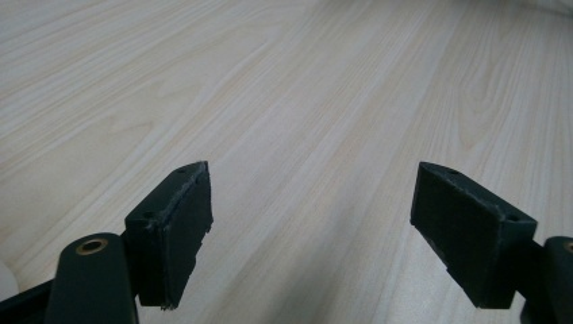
dist the spot at (519, 80) to the spot at (335, 130)?
1: 24.6 centimeters 2: 36.6 centimeters 3: 16.5 centimeters
3: 16.5 centimeters

Measure the straight-line distance from the spot at (522, 240) to the spot at (377, 116).
1: 3.5 centimeters 2: 13.9 centimeters 3: 7.0 centimeters
2: 13.9 centimeters

Distance of the spot at (499, 42) from the lens?
1: 25.7 centimeters 2: 3.7 centimeters 3: 13.4 centimeters 4: 7.0 centimeters
1: 25.7 centimeters

Estimate how far the spot at (499, 42) lies from the spot at (280, 209) in the physical scene.
1: 39.8 centimeters 2: 25.5 centimeters 3: 16.3 centimeters 4: 62.3 centimeters
2: 25.5 centimeters

the camera and the spot at (377, 116) more than 32 centimeters apart?
1: No 2: Yes
1: No

Of the spot at (335, 130) and the spot at (427, 30), which lies nearer to the camera?
1: the spot at (427, 30) 2: the spot at (335, 130)
2: the spot at (335, 130)

